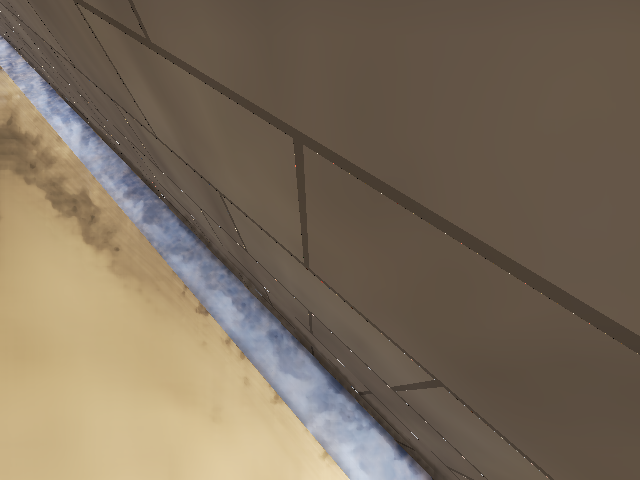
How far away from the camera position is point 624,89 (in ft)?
0.211

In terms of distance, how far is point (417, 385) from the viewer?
1.093 ft

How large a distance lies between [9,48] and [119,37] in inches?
156.28

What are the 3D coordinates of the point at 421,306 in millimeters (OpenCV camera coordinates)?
(81, 53, 200)

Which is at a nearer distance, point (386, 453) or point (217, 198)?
point (217, 198)

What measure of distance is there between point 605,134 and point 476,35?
4.7cm

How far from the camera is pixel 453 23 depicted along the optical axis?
79mm

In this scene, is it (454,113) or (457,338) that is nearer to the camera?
(454,113)

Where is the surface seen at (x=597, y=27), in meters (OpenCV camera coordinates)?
(0.068, -0.052, 0.061)

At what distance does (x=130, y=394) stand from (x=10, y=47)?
427.2cm

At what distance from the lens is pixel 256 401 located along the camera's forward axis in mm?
525

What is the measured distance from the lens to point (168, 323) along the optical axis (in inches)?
16.10

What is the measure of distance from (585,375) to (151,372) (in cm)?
31.3

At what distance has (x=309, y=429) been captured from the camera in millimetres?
902

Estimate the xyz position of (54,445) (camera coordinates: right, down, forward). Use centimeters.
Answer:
(-11.2, 8.7, 10.6)

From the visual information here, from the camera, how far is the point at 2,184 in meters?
0.271

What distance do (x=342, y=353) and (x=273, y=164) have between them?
1.545 ft

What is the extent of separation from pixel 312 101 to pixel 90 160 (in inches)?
85.12

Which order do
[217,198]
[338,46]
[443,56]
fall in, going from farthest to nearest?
[217,198] → [338,46] → [443,56]

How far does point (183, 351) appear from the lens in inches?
14.23

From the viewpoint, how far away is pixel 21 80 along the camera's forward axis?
2168 millimetres

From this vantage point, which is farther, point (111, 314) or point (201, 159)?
point (201, 159)

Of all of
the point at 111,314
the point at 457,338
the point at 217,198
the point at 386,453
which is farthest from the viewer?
the point at 386,453
